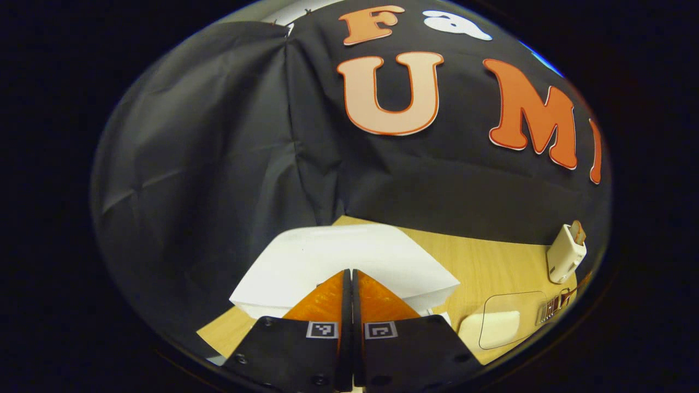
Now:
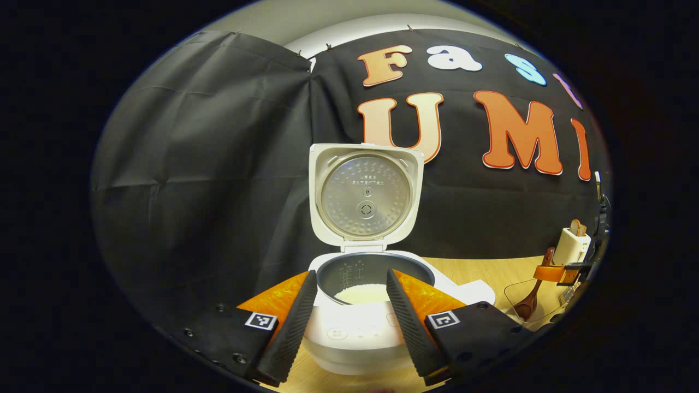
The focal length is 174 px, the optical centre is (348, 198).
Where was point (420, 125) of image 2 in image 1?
[412, 87]
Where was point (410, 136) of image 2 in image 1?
[401, 98]
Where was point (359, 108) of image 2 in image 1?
[339, 67]
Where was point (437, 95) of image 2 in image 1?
[435, 55]
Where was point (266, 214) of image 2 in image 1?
[246, 193]
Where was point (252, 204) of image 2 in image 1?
[230, 186]
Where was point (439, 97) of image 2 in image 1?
[438, 58]
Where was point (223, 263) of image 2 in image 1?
[214, 250]
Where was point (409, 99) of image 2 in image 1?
[400, 58]
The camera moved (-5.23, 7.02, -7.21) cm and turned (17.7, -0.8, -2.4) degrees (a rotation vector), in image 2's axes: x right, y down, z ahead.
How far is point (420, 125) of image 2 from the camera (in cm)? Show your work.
In image 1: (412, 87)
Lens distortion: too large to triangulate
Depth by eye ≈ 51.4 cm
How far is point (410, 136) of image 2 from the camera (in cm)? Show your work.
In image 1: (401, 98)
Lens distortion: too large to triangulate
Depth by eye ≈ 54.5 cm
